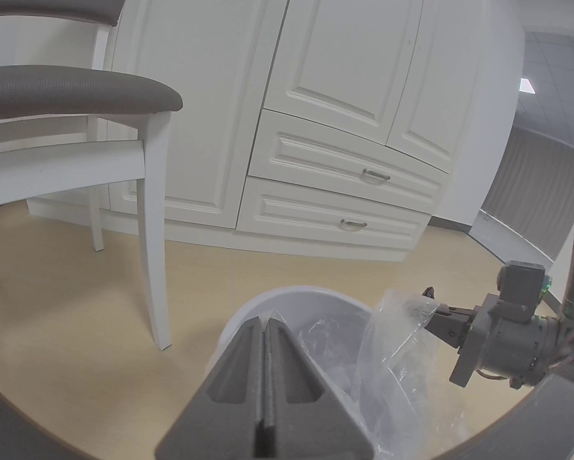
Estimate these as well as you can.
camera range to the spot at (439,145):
65.0cm.
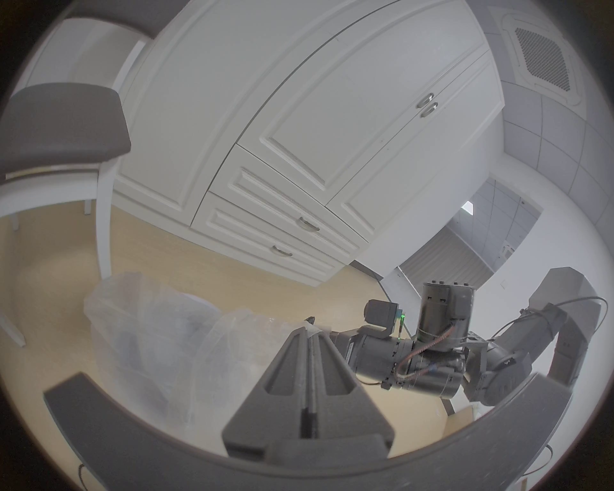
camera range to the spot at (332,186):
61.0cm.
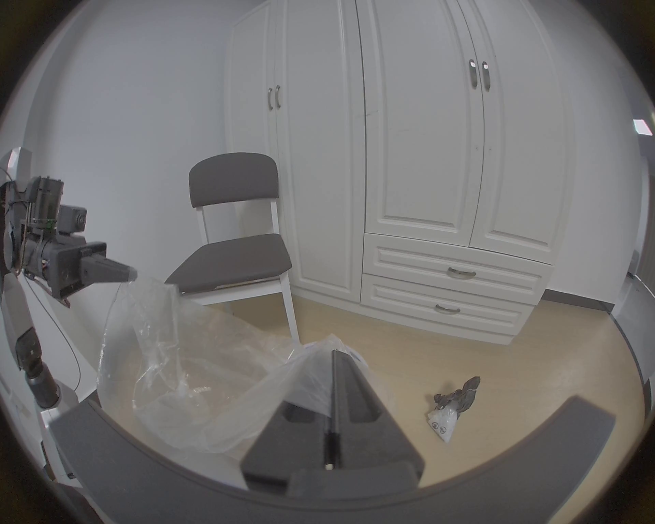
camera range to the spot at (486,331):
60.8cm.
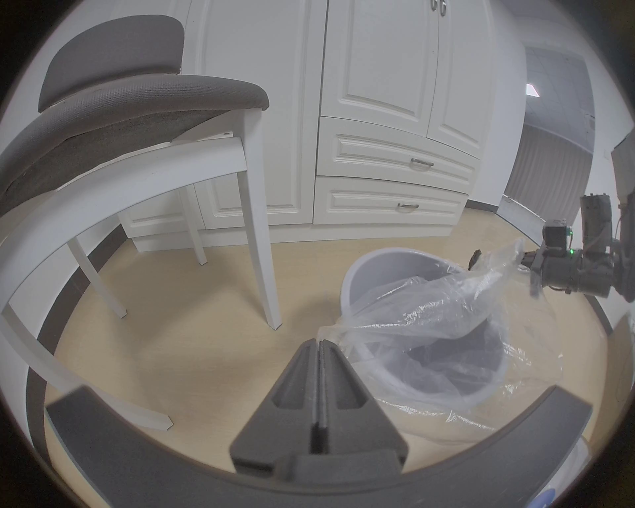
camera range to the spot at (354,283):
20.8cm.
